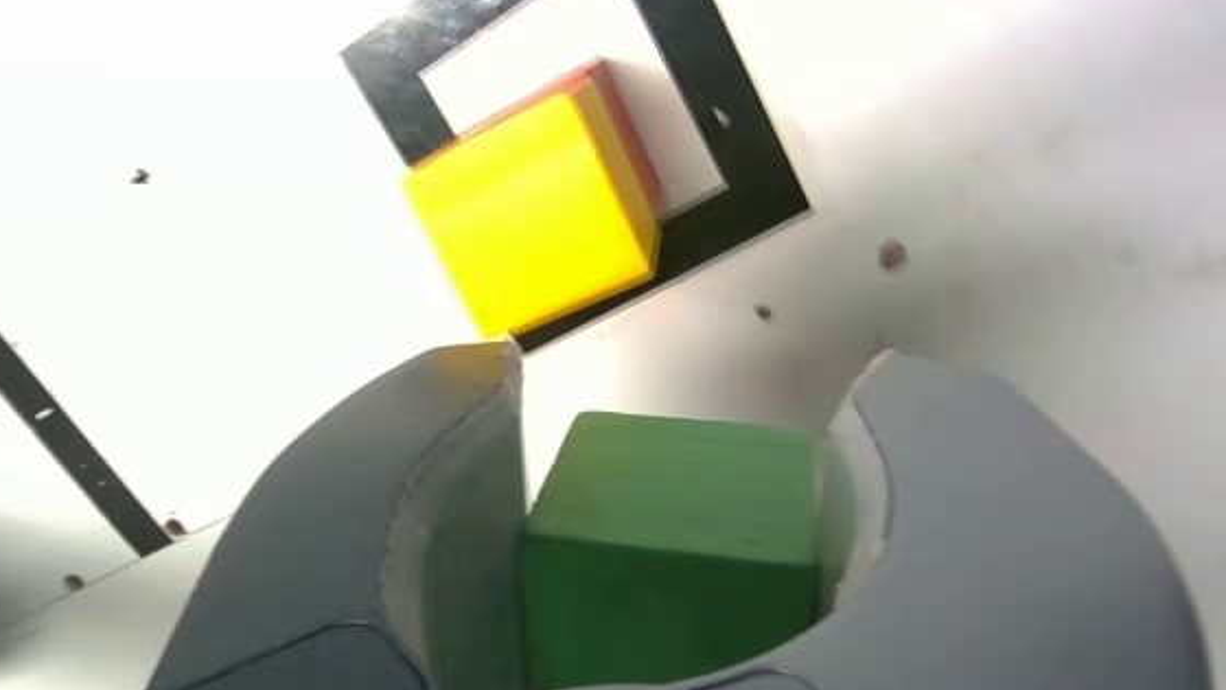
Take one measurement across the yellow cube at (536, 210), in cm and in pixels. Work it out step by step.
Physical span ≈ 4.1 cm
Opposite edges: (497, 122), (579, 306)
Span in pixels = √((579 − 497)² + (306 − 122)²) = 201 px
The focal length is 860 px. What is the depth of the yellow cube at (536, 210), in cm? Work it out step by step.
Distance from the camera = focal length × physical span ÷ span in pixels = 860 × 4.1 ÷ 201 = 17.5 cm
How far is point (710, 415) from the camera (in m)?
0.276
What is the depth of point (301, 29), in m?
0.246
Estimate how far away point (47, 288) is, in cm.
30.1
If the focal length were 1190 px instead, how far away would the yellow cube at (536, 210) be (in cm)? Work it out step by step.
Distance from the camera = focal length × physical span ÷ span in pixels = 1190 × 4.1 ÷ 201 = 24.3 cm
